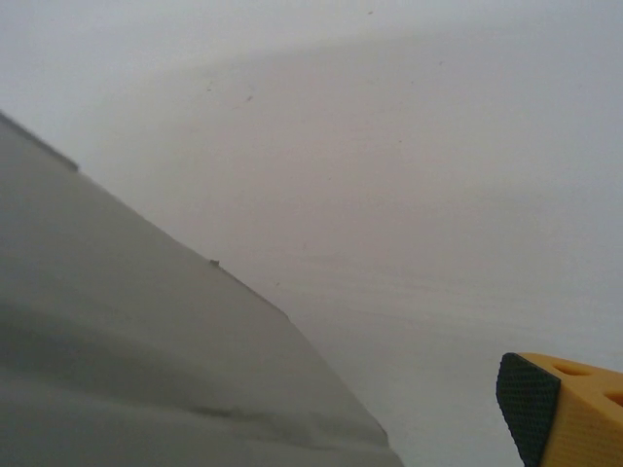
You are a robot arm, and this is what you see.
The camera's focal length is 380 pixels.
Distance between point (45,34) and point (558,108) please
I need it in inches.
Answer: ~16.9 inches
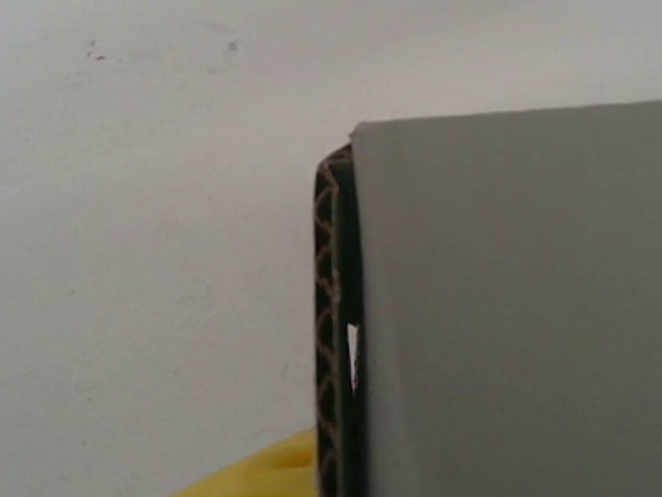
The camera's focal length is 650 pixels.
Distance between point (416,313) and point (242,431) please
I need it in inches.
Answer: ~3.1 inches
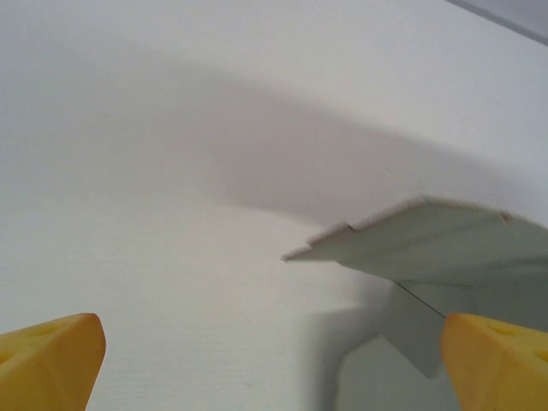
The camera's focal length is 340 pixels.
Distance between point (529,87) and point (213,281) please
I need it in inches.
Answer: ~17.4 inches
